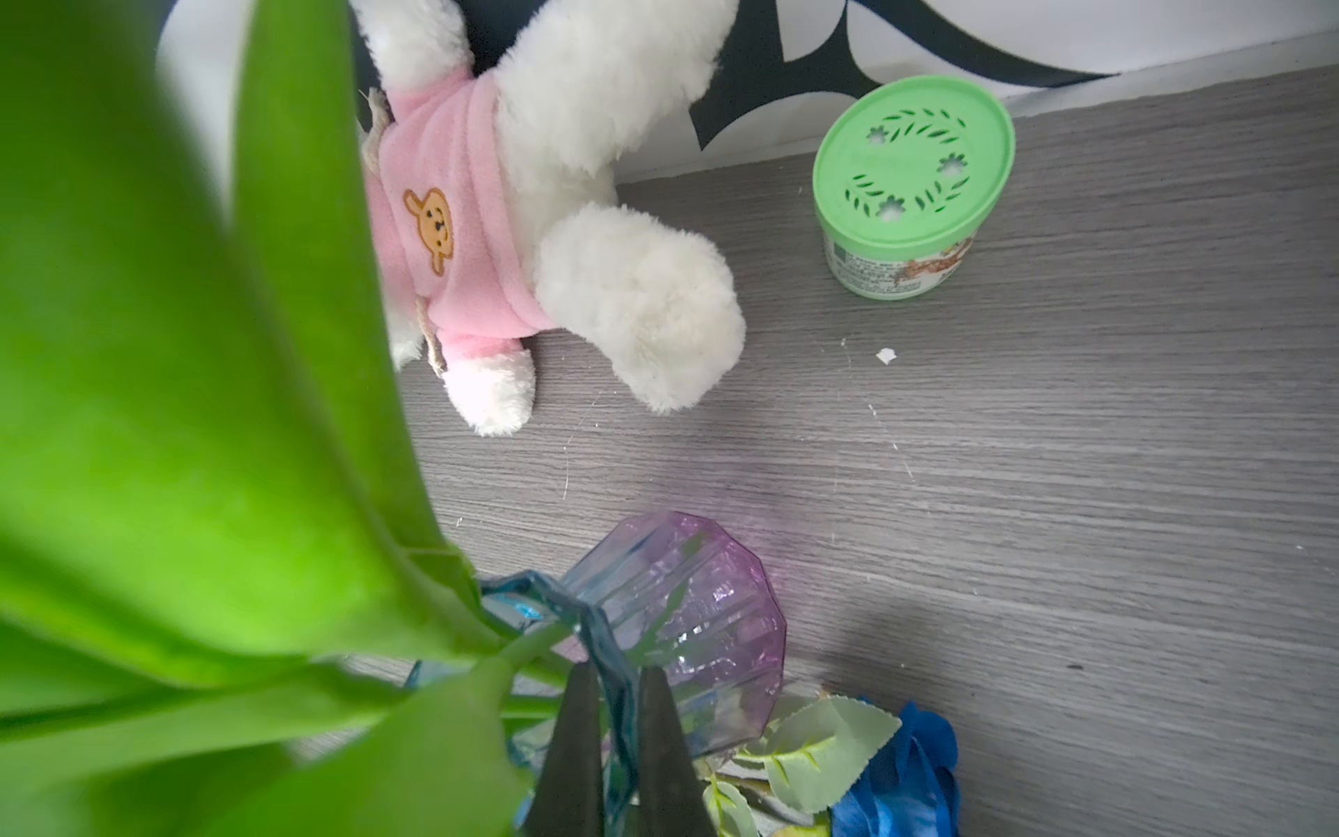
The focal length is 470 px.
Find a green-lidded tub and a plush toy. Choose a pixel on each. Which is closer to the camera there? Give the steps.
Green-lidded tub: pixel (913, 161), depth ≈ 17.8 cm
Plush toy: pixel (513, 251), depth ≈ 22.6 cm
Comparison: 17.8 < 22.6
Closer: green-lidded tub
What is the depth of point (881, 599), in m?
0.202
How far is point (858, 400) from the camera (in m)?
0.221
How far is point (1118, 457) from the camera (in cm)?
17.9
